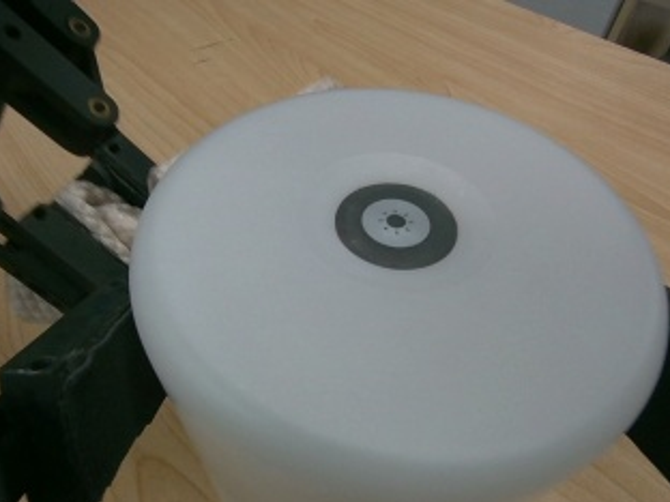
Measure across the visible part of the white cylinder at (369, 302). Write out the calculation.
True span ~ 7.3 cm
Edge pixels: (134, 302), (664, 302)
Apparent span = 664 - 134 = 530 px
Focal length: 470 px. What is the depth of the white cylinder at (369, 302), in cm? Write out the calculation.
Depth = focal length * true span / apparent span = 470 * 7.3 / 530 = 6.5 cm
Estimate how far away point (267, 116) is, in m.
0.086
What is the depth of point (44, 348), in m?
0.063
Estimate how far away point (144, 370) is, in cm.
7.6
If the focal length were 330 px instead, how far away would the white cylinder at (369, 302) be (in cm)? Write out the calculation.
Depth = focal length * true span / apparent span = 330 * 7.3 / 530 = 4.5 cm
